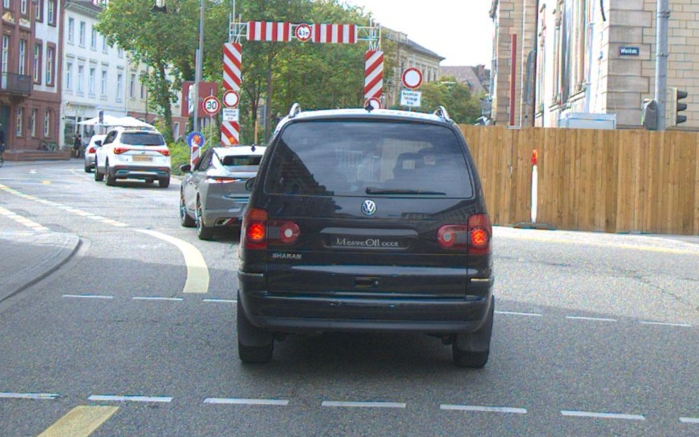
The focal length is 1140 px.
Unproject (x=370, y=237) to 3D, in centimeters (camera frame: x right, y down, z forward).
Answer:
(13, 11, 707)

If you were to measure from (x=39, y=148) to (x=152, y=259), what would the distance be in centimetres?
6062

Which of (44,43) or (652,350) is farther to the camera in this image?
(44,43)

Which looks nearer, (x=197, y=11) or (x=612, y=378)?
(x=612, y=378)

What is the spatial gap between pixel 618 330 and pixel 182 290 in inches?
176

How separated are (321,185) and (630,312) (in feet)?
17.2

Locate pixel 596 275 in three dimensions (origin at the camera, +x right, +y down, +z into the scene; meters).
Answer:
(3.17, 0.69, 14.58)

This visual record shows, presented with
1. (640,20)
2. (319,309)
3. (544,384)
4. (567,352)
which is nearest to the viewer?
(319,309)

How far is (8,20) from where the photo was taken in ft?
222

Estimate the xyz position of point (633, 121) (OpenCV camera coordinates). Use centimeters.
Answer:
(703, -229, 2797)

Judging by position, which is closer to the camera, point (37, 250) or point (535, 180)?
point (37, 250)

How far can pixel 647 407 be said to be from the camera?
275 inches

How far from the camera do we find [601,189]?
23072 mm

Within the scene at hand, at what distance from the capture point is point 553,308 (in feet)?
36.7

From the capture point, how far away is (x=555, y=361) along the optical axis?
27.3 ft

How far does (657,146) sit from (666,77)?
372cm

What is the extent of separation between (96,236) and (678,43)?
15.9m

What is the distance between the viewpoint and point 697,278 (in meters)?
14.8

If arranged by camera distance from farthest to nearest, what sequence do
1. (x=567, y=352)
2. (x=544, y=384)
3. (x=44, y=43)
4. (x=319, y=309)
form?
(x=44, y=43), (x=567, y=352), (x=544, y=384), (x=319, y=309)

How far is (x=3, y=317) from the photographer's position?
32.3 feet

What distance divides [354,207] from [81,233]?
1320 centimetres

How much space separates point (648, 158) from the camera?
22895mm

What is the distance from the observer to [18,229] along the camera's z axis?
65.6 ft
